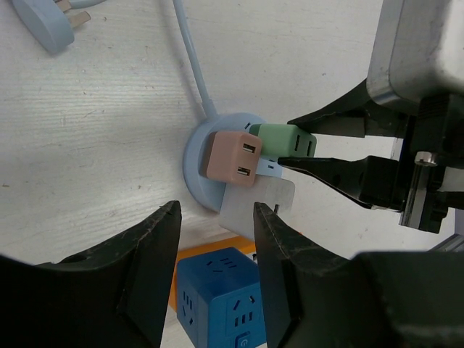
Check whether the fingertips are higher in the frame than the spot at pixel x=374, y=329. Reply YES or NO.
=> YES
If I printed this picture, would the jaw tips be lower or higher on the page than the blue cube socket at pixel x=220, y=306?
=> higher
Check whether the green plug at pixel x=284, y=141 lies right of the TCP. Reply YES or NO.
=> YES
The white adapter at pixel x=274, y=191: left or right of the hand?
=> right
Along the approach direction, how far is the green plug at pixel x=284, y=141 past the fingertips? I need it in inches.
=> 3.1 in
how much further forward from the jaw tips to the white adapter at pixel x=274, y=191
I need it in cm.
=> 5.1 cm
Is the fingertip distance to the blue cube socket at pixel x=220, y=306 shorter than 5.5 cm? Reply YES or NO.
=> NO
